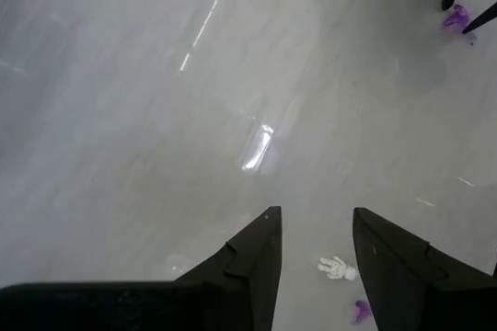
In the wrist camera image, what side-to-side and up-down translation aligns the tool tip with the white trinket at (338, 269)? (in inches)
1.2 in to the right and 4.6 in down
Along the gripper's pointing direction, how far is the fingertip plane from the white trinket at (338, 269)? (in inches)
4.7 in
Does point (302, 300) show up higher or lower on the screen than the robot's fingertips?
lower
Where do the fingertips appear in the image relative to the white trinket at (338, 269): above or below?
above
